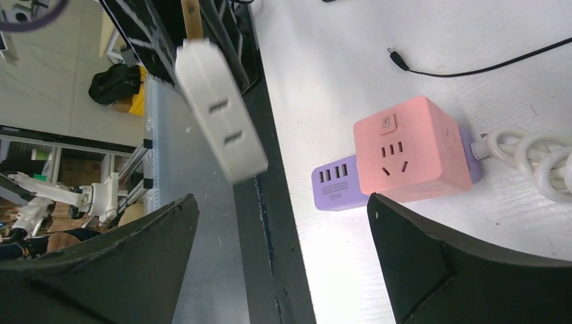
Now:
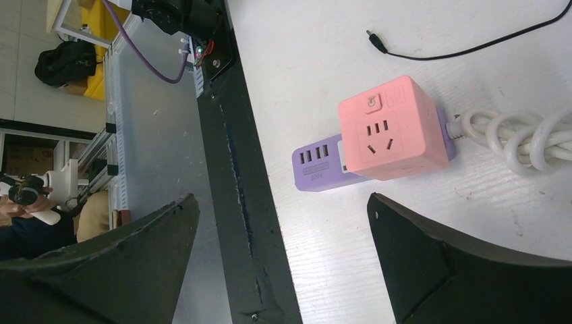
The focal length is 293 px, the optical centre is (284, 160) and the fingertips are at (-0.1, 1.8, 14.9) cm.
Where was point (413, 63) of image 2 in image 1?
[435, 80]
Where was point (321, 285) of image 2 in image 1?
[341, 308]
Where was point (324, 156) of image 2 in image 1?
[343, 176]
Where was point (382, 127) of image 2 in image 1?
[397, 149]
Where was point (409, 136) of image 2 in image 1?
[425, 158]
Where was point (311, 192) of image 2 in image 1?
[331, 211]
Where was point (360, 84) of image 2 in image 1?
[381, 102]
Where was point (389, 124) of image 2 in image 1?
[403, 146]
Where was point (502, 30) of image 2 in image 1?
[533, 44]
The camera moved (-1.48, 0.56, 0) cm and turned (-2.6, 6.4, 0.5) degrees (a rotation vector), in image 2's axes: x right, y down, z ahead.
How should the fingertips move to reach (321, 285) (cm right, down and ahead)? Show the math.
In image 1: (341, 308)
Lens distortion: small
Corrected for the turn = (341, 308) rotated by (2.6, -6.4, -0.5) degrees = (308, 289)
Disparity in x = 308 - 321 = -13 px
Pixels from centre = 308 - 284 = 24 px
Depth = (focal length * move right - pixels from centre * move ahead) / disparity = (293 * (-1.48) - 24 * 0) / (-13) = (-433.64 - 0) / (-13) = -433.64 / (-13) = 33.4 cm
Right of the camera ~ 4.3 cm
Down from the camera ~ 14.5 cm
From the fingertips = (right, down, depth) - fingertips = (4.3, 14.5, 33.4) - (-0.1, 1.8, 14.9) = (4.4, 12.7, 18.5) cm
Between the fingers? no
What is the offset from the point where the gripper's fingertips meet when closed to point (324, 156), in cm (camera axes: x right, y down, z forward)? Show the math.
In image 1: (343, 176)
Lens distortion: small
Corrected for the turn = (343, 176) rotated by (2.6, -6.4, -0.5) degrees = (310, 162)
Disparity in x = 310 - 324 = -14 px
Pixels from centre = 310 - 284 = 26 px
Depth = (focal length * move right - pixels from centre * move ahead) / disparity = (293 * (-1.48) - 26 * 0) / (-14) = (-433.64 - 0) / (-14) = -433.64 / (-14) = 31.0 cm
Right of the camera = (x - centre x) * depth / focal length = (324 - 284) * 31.0 / 293 = 4.2 cm
Down from the camera = (y - centre y) * depth / focal length = (156 - 160) * 31.0 / 293 = -0.4 cm
From the fingertips = (right, down, depth) - fingertips = (4.2, -0.4, 31.0) - (-0.1, 1.8, 14.9) = (4.3, -2.2, 16.1) cm
Between the fingers? no
